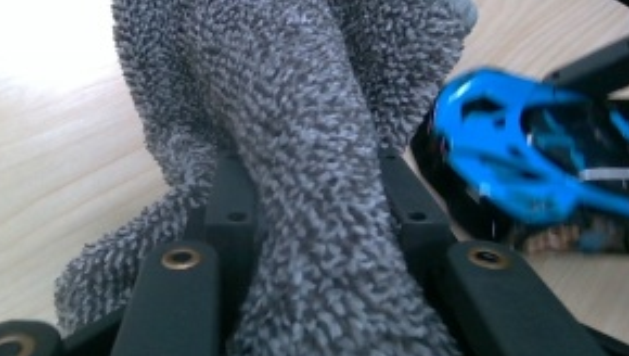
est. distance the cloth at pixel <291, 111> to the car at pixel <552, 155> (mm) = 115
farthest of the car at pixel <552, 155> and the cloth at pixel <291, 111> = car
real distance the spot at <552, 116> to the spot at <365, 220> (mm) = 130
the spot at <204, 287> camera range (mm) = 64
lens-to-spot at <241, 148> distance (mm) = 88
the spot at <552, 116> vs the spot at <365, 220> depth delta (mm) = 102
